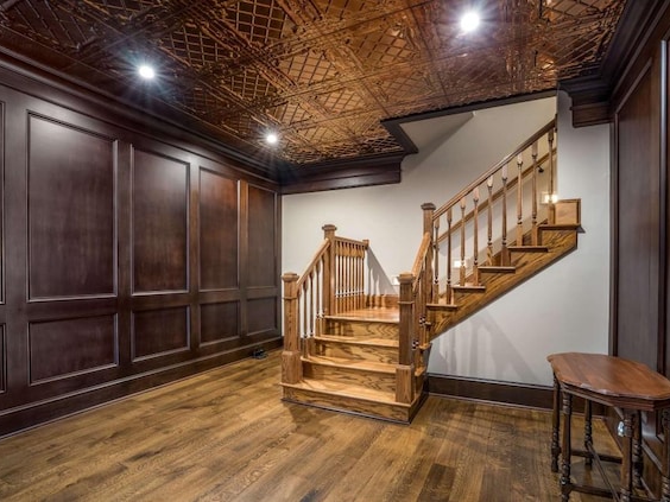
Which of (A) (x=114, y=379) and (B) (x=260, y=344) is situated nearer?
(A) (x=114, y=379)

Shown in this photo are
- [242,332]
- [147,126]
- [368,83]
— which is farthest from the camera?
[242,332]

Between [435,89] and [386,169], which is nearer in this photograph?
[435,89]

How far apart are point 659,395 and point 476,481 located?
43.8 inches

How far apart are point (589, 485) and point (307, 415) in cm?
195

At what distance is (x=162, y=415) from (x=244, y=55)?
9.69 ft

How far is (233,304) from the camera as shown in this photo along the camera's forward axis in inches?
186

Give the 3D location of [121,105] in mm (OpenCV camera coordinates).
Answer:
(-1970, -1349, 3296)

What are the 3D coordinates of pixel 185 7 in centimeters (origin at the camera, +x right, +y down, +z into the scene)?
(-88, -144, 211)

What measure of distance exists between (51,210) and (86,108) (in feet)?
3.09

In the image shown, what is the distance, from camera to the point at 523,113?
4.19 meters

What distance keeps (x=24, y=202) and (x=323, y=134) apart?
113 inches

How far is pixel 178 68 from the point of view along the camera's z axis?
2757 millimetres

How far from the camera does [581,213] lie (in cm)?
302

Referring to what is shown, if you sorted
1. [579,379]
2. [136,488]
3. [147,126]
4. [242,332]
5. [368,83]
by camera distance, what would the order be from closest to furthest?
[579,379] → [136,488] → [368,83] → [147,126] → [242,332]

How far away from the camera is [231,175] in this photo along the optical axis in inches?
186

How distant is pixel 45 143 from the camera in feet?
9.28

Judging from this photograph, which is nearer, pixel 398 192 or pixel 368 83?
pixel 368 83

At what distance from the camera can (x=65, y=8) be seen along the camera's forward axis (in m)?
2.13

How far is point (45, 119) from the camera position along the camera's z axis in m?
2.83

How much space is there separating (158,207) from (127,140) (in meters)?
0.69

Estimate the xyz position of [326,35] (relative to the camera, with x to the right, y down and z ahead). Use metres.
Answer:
(-0.06, -1.43, 2.37)

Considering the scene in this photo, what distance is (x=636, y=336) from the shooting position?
231 cm
